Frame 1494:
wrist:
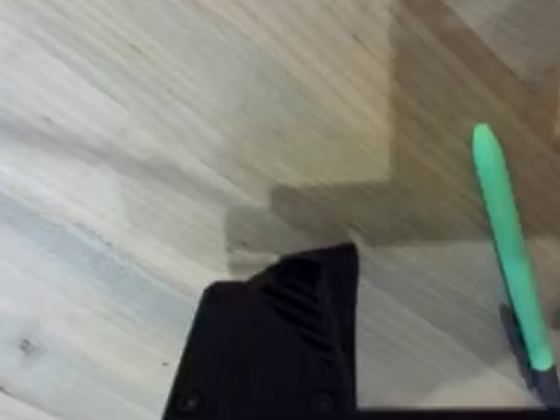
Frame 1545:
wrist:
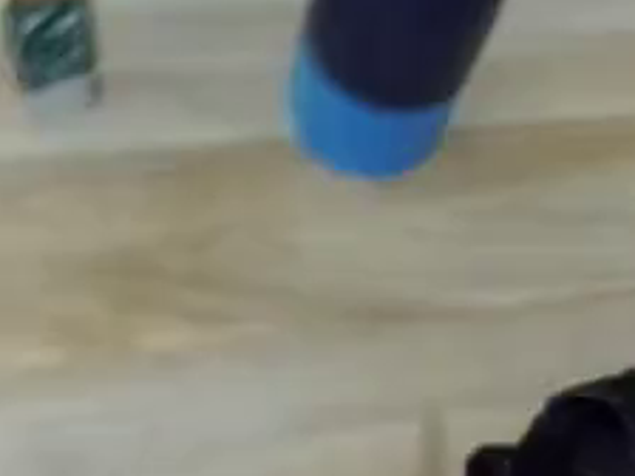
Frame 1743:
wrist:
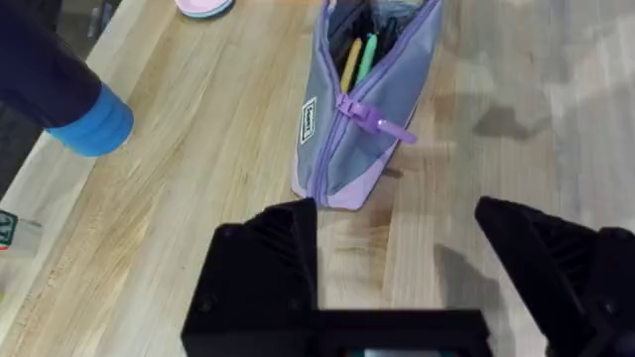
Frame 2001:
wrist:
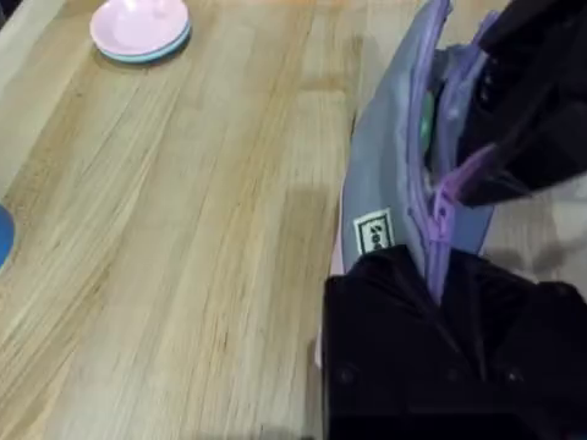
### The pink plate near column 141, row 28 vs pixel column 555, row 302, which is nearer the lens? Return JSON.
{"value": "pixel column 555, row 302"}

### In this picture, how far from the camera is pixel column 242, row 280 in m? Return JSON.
{"value_m": 0.271}

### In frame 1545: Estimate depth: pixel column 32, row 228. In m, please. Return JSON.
{"value_m": 0.447}

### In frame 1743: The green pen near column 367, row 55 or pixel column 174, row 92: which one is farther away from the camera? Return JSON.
{"value": "pixel column 174, row 92"}

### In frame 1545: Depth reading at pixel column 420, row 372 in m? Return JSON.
{"value_m": 0.443}

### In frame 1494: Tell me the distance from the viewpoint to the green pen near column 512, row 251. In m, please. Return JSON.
{"value_m": 0.193}

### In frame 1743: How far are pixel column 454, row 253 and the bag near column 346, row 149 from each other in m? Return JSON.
{"value_m": 0.130}

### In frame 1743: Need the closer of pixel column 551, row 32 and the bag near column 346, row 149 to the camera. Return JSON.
{"value": "bag near column 346, row 149"}

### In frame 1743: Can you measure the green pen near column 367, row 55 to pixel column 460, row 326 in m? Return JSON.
{"value_m": 0.315}

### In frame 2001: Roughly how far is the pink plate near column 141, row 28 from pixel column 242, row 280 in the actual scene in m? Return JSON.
{"value_m": 0.245}

